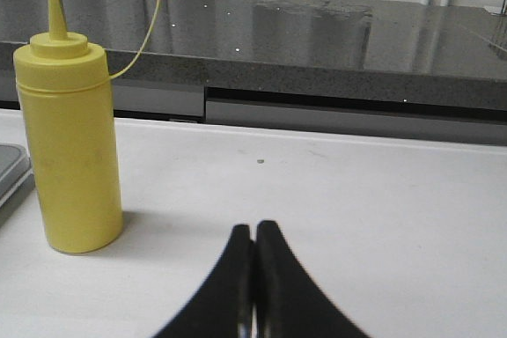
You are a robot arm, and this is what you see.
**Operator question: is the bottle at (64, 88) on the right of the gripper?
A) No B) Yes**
A) No

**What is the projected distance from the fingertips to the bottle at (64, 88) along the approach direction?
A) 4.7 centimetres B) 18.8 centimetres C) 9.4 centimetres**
B) 18.8 centimetres

